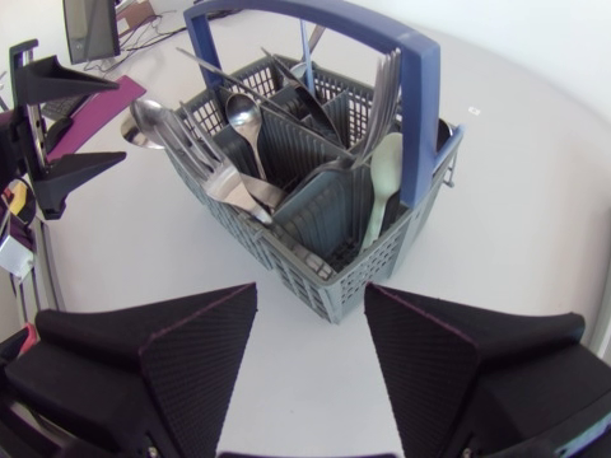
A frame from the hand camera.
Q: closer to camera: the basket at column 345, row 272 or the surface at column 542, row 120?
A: The basket at column 345, row 272
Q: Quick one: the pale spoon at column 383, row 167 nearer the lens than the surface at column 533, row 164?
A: Yep
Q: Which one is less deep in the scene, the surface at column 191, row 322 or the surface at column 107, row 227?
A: The surface at column 191, row 322
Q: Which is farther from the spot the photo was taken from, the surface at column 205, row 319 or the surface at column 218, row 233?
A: The surface at column 218, row 233
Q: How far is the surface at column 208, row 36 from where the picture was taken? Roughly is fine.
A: Approx. 20 centimetres
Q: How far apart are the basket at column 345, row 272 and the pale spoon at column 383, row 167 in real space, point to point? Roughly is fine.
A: Approx. 6 centimetres
